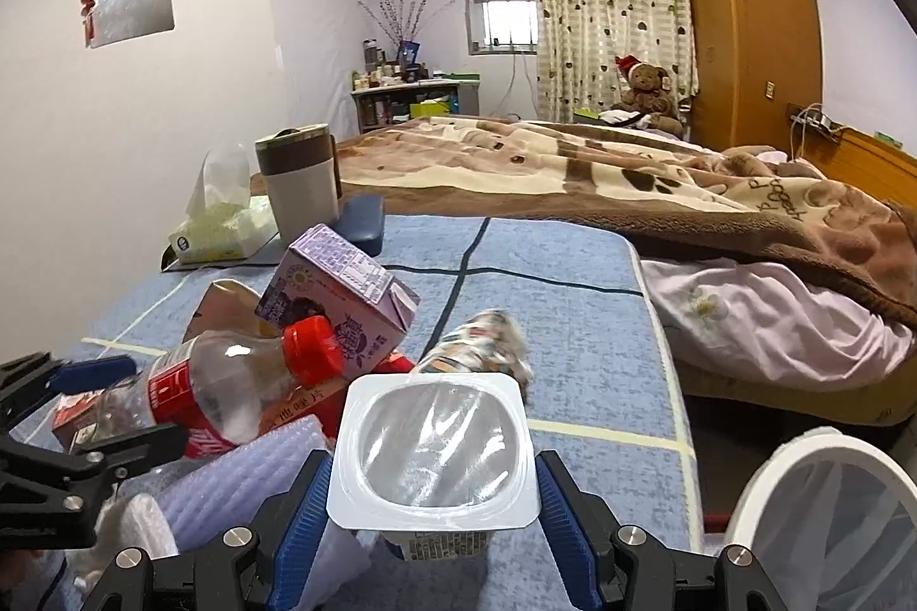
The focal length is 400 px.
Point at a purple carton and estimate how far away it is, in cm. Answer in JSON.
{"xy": [323, 276], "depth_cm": 17.9}
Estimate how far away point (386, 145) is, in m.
1.060
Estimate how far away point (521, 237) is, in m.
0.386
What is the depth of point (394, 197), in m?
0.675
